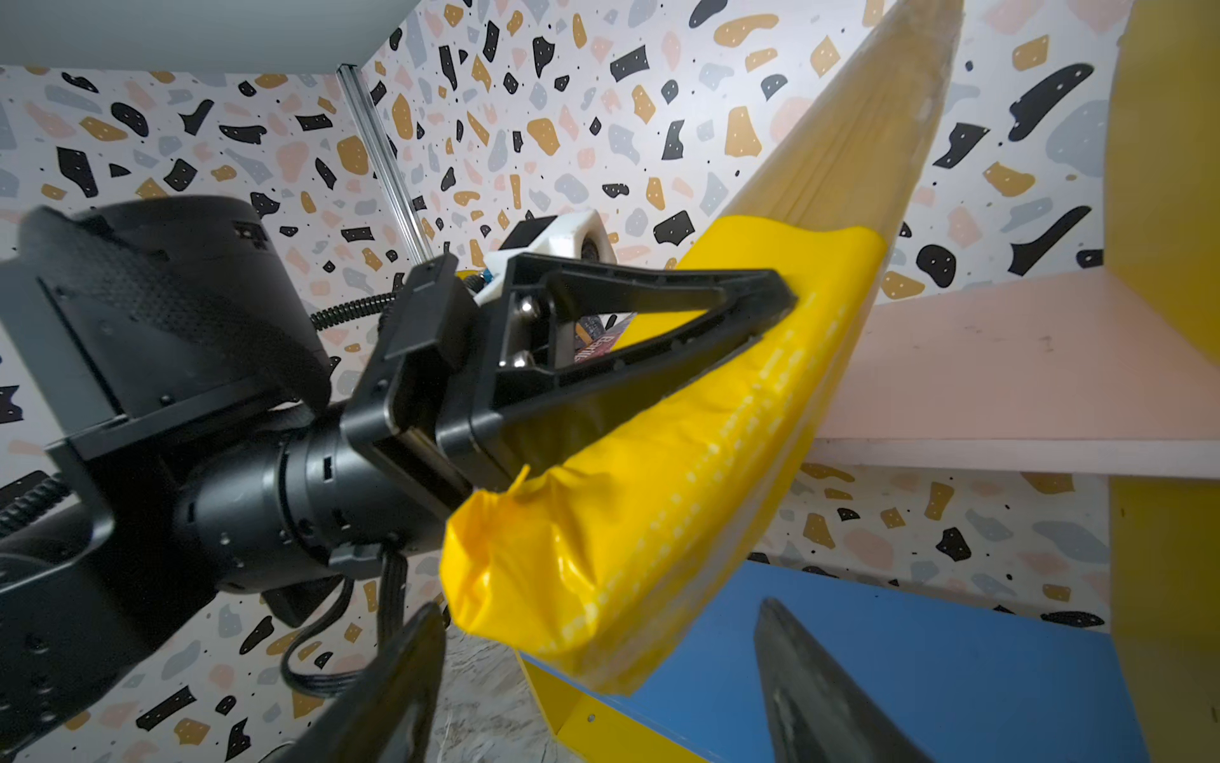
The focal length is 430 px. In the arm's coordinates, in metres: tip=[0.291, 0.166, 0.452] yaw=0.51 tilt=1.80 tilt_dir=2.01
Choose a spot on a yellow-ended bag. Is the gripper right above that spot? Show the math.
Yellow-ended bag: pixel (586, 563)
Where the gripper would land: (596, 621)
Offset right in the image ≈ 0.005 m (as if seen from straight overhead; perspective puts the point's pixel left of the landing spot)
Offset up in the image ≈ -0.012 m (as if seen from straight overhead; perspective puts the point's pixel above the landing spot)
Image right, in the arm's axes = (cos(yaw), sin(yaw)) = (cos(0.51), sin(0.51)) = (0.873, 0.488)
Image up, in the arm's axes = (-sin(yaw), cos(yaw)) = (-0.488, 0.873)
Move = offset right × image right + offset up × image up = 0.005 × (0.873, 0.488) + (-0.012) × (-0.488, 0.873) = (0.010, -0.008) m
New position = tip + move = (0.291, 0.166) + (0.010, -0.008) = (0.301, 0.158) m
Length of the move = √(0.010² + (-0.008)²) = 0.013 m
Lined up (within 0.02 m)? 0.013 < 0.02, so yes
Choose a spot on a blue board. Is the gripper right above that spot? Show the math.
Blue board: pixel (993, 685)
Where the gripper would land: (596, 621)
Offset right in the image ≈ 0.222 m
Offset up in the image ≈ 0.176 m (as if seen from straight overhead; perspective puts the point's pixel below the landing spot)
Image right, in the arm's axes = (cos(yaw), sin(yaw)) = (cos(0.51), sin(0.51)) = (0.873, 0.488)
Image up, in the arm's axes = (-sin(yaw), cos(yaw)) = (-0.488, 0.873)
Move = offset right × image right + offset up × image up = 0.222 × (0.873, 0.488) + 0.176 × (-0.488, 0.873) = (0.108, 0.262) m
New position = tip + move = (0.291, 0.166) + (0.108, 0.262) = (0.399, 0.428) m
Length of the move = √(0.108² + 0.262²) = 0.283 m
Lined up (within 0.02 m)? 0.283 ≥ 0.02, so no
